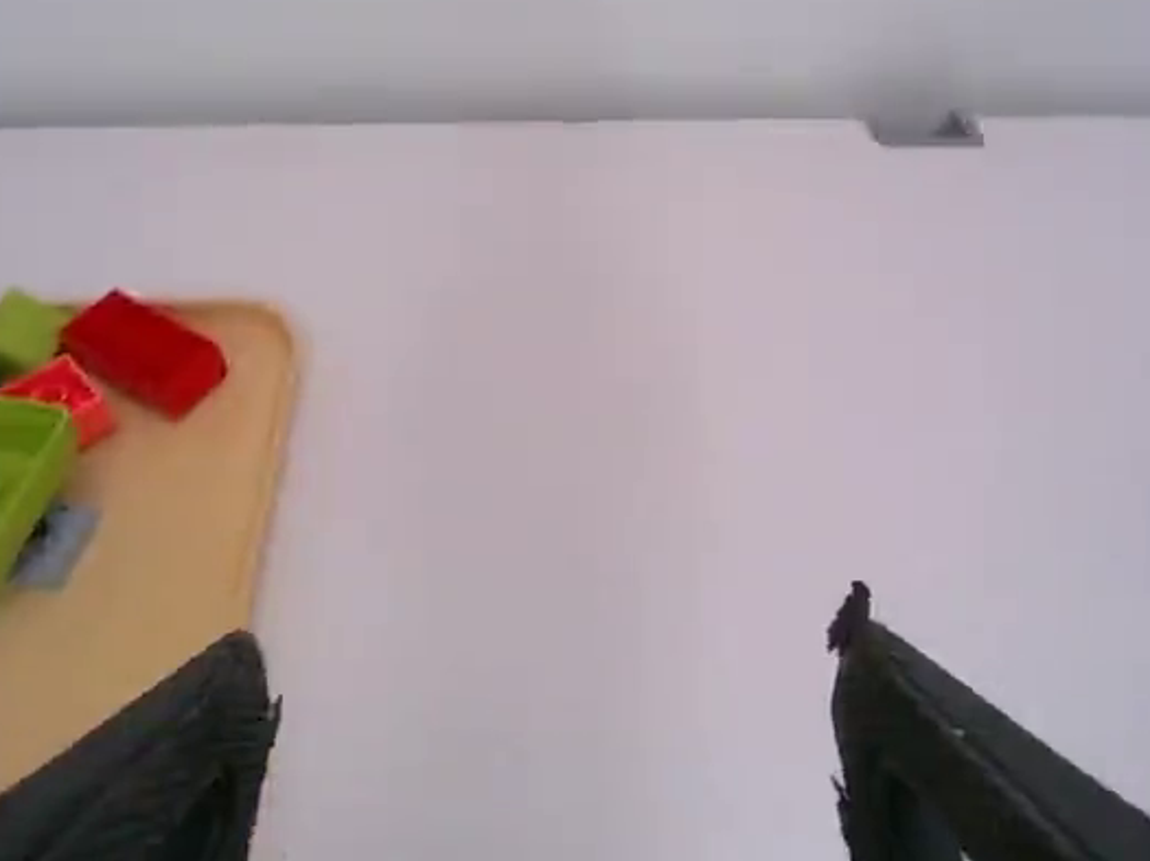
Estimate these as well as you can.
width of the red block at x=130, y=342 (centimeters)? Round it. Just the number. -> 4
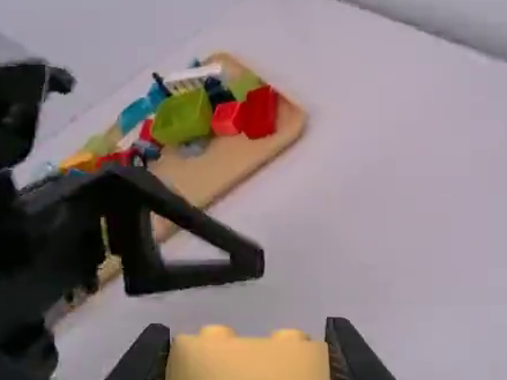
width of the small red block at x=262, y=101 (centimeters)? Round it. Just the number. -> 4
